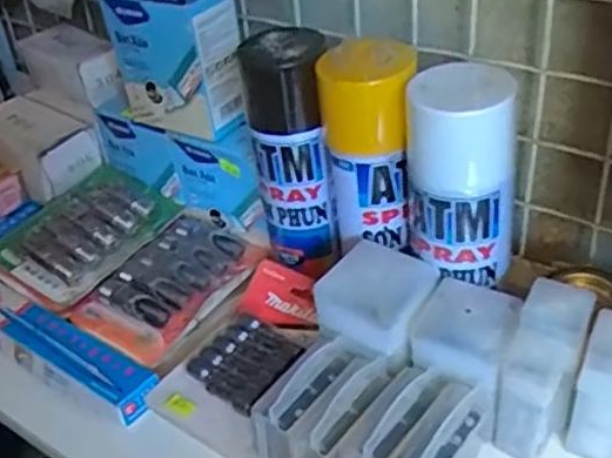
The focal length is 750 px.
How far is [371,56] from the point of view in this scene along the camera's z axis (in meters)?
0.484

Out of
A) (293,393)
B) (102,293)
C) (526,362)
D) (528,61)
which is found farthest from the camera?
(102,293)

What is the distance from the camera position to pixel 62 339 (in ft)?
1.846

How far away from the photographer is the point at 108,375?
53.2cm

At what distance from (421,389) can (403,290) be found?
6.4 centimetres

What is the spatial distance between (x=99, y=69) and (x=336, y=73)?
30.0 cm

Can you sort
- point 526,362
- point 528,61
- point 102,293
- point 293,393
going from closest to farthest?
point 526,362, point 293,393, point 528,61, point 102,293

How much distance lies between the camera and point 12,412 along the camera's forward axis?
1.748 ft

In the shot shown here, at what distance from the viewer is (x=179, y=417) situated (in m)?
0.501

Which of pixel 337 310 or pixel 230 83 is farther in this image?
pixel 230 83

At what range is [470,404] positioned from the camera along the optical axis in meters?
0.423

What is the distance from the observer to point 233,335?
1.767 feet

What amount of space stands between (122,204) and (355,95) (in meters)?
0.263

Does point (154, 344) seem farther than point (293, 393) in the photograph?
Yes

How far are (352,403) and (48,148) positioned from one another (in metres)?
0.371

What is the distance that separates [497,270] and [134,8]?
1.091ft

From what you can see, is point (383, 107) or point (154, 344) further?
point (154, 344)

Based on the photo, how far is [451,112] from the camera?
41.7 cm

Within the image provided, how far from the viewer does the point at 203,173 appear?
0.623 meters

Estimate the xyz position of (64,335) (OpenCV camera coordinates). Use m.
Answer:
(-0.182, 0.080, 0.566)

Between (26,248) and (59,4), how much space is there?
215mm

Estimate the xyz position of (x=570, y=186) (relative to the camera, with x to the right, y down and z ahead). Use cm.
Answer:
(18.6, -3.0, 52.6)

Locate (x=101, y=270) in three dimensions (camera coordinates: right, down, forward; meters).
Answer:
(-0.164, 0.033, 0.603)
